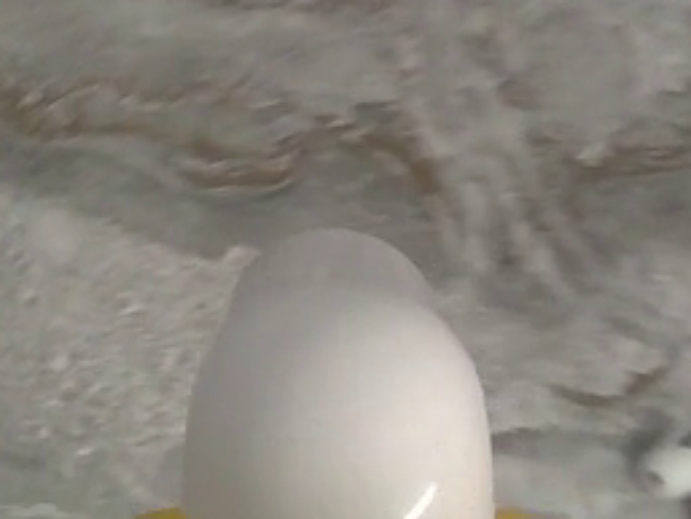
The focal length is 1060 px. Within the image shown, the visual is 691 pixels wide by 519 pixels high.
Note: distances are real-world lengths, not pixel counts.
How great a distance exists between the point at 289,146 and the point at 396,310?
181 mm

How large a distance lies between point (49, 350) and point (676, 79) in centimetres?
22.4

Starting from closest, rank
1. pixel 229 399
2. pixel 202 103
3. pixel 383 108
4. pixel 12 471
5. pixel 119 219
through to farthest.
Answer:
pixel 229 399
pixel 12 471
pixel 119 219
pixel 202 103
pixel 383 108

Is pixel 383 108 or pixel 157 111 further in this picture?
pixel 383 108

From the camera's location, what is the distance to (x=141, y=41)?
24.5cm

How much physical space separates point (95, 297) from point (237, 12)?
0.09 meters

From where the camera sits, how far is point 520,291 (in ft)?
0.89

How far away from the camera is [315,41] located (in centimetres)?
27.1

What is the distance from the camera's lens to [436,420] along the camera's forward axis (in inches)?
2.79

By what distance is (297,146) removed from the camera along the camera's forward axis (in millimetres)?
255

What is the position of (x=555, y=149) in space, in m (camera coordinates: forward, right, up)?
(0.299, 0.059, 0.031)

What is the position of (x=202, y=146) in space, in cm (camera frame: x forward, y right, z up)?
(24.2, -3.3, 2.6)

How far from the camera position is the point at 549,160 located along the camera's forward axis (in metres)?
0.29

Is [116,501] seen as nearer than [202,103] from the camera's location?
Yes

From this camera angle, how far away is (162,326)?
0.22m

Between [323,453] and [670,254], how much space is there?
0.26 metres

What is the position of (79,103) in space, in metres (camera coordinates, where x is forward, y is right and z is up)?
(0.230, -0.059, 0.035)

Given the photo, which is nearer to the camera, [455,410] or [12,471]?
[455,410]

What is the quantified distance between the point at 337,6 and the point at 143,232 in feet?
0.30

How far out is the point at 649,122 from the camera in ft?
1.06

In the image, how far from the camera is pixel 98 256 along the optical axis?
21.9 centimetres

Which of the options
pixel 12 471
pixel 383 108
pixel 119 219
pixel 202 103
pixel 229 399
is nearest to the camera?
pixel 229 399
